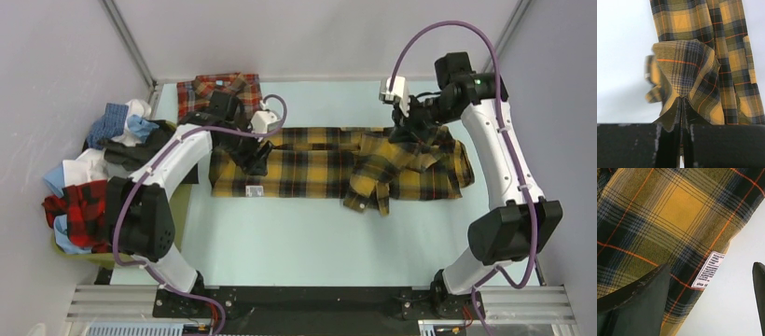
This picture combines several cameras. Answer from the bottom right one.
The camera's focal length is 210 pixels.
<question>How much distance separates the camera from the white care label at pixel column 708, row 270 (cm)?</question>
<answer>24.8 centimetres</answer>
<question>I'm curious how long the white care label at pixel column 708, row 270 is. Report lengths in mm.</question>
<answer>50 millimetres</answer>
